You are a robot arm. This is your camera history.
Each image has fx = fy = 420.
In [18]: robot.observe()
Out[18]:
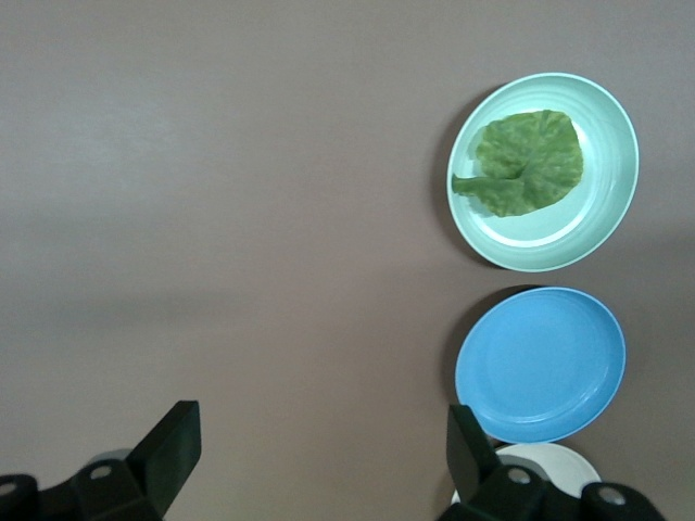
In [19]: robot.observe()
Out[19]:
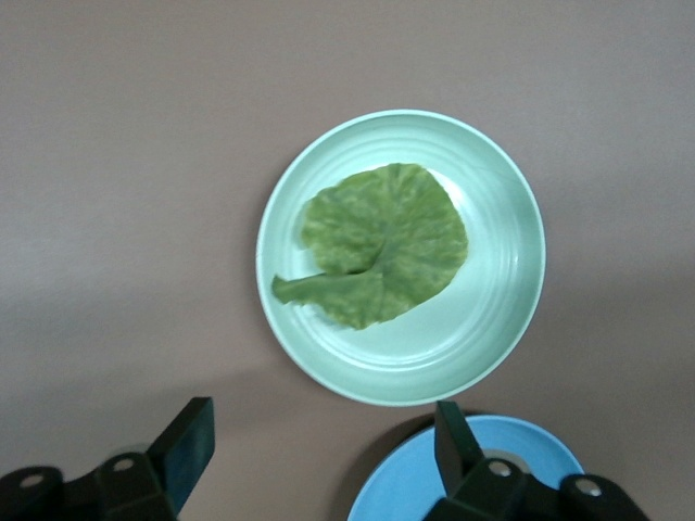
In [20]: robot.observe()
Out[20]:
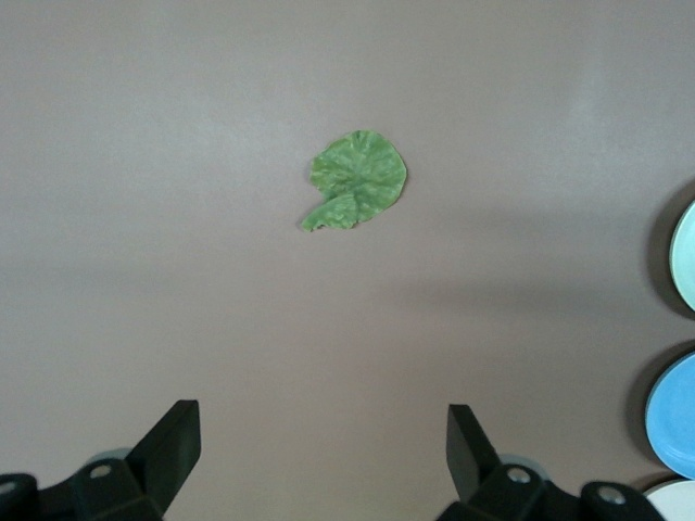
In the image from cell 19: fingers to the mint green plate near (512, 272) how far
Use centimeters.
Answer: approximately 20.0 centimetres
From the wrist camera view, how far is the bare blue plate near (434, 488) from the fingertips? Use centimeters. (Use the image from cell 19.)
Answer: approximately 20.2 centimetres
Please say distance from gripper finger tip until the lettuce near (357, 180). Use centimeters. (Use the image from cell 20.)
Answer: approximately 39.6 centimetres
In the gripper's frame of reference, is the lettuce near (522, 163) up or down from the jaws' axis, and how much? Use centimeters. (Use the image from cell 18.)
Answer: 14.3 centimetres up
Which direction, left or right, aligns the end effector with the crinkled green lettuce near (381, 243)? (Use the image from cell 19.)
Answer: right
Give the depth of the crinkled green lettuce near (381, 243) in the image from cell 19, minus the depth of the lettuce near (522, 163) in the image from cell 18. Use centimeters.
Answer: -14.1 centimetres
